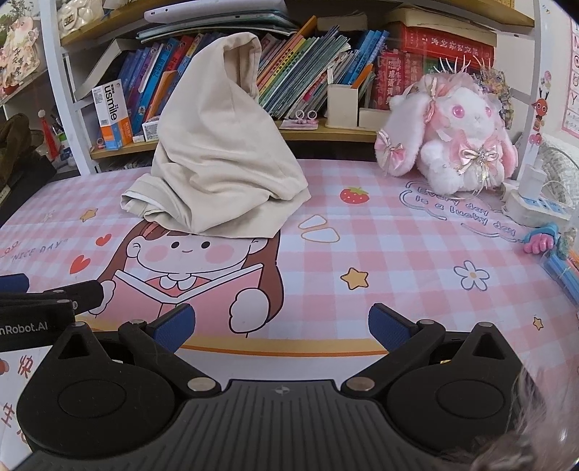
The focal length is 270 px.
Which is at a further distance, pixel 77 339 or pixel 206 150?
pixel 206 150

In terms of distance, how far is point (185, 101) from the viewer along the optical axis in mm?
291

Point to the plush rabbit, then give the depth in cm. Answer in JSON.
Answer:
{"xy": [448, 140], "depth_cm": 29.0}

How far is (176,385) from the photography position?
54 mm

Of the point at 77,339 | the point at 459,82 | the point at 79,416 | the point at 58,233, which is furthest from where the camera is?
the point at 58,233

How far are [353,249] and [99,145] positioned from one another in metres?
0.587

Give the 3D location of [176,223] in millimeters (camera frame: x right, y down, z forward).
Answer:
(-125, -21, 309)

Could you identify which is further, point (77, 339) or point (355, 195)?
point (355, 195)

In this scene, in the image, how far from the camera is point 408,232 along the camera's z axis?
0.906 ft

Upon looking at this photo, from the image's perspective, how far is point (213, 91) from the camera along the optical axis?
0.261m

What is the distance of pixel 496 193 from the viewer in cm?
32.1

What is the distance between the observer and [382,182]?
0.358 metres

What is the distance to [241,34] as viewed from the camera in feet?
0.817

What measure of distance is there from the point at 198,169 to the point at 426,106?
30.8cm

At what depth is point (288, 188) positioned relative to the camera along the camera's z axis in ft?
0.952

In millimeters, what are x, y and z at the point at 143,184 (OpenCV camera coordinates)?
(-172, -71, 304)

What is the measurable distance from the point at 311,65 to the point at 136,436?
508mm

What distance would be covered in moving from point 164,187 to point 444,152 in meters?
0.357

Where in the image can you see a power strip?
(536, 208)
